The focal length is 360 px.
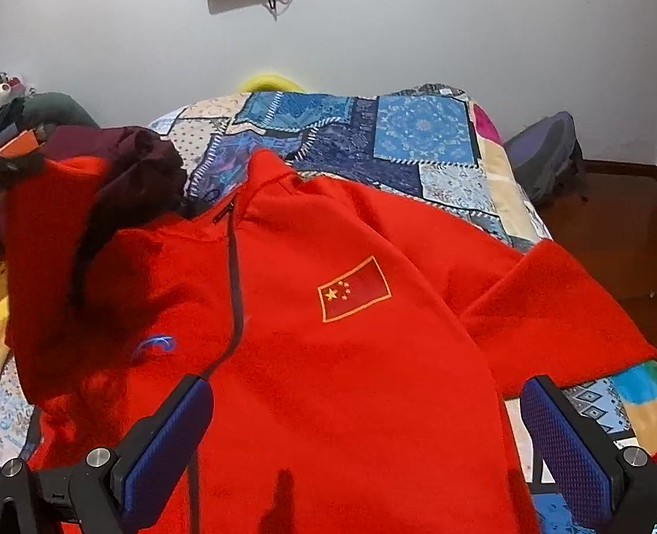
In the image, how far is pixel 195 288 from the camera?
0.356 m

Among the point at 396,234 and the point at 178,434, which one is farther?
the point at 396,234

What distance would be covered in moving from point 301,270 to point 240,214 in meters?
0.120

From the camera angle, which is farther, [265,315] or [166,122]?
[166,122]

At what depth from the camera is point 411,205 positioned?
330mm

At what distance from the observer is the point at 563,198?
1.324m

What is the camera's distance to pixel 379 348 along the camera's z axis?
0.229 meters

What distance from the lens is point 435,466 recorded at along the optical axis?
15.2 cm

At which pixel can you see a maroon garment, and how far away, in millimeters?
[141, 154], 368 millimeters

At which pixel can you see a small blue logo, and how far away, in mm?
[166,344], 321 mm

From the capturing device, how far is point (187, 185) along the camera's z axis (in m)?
0.585

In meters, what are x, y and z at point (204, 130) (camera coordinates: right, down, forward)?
(-0.257, -0.276, 0.671)

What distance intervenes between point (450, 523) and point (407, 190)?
1.490 feet

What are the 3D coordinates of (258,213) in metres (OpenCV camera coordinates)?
(-0.073, -0.055, 0.366)

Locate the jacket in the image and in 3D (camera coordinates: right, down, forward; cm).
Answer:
(352, 370), at (1.4, 6.4, 21.9)

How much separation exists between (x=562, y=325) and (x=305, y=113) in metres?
0.639

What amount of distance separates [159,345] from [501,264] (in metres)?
0.323

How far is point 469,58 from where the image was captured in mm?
1215

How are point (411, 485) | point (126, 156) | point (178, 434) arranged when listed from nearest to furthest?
1. point (178, 434)
2. point (411, 485)
3. point (126, 156)

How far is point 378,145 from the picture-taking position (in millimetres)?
645
